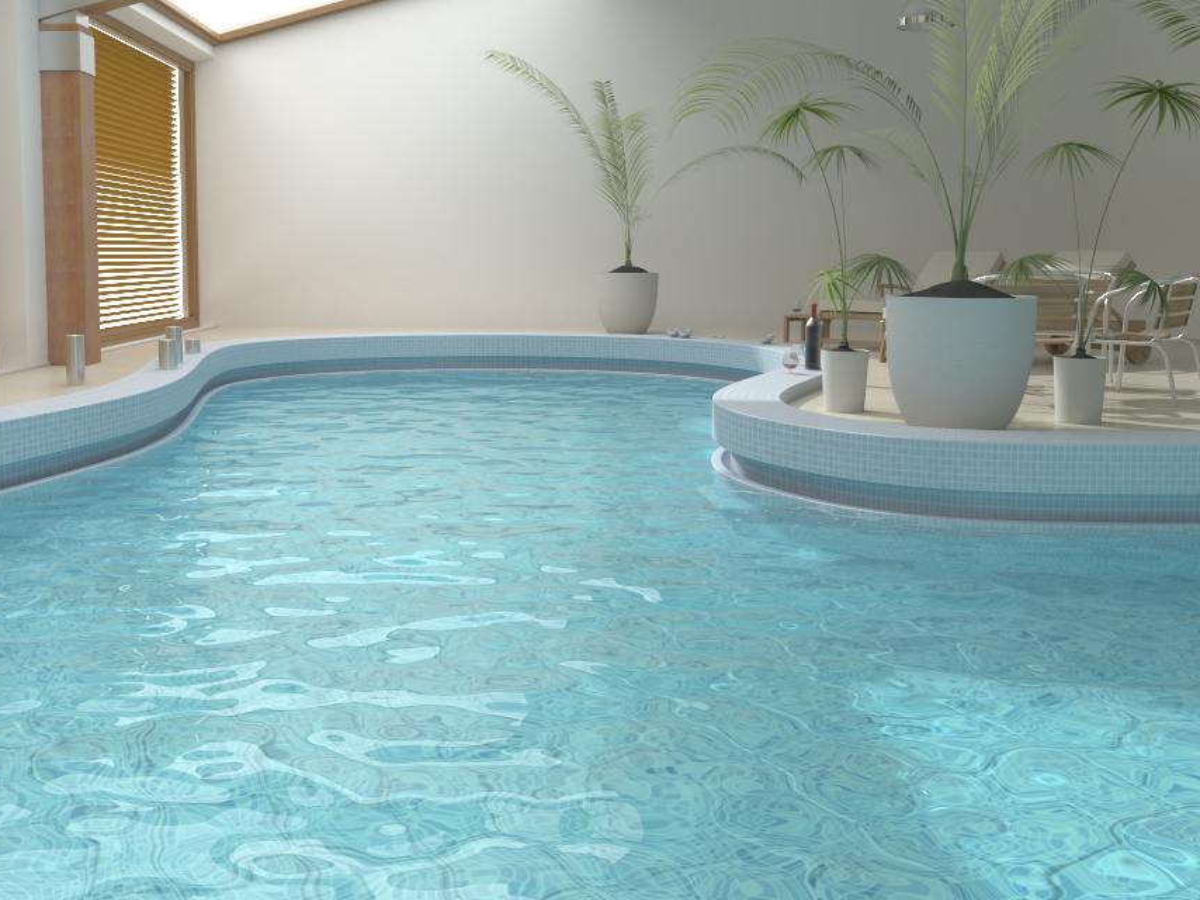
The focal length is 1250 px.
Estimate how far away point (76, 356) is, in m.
7.95
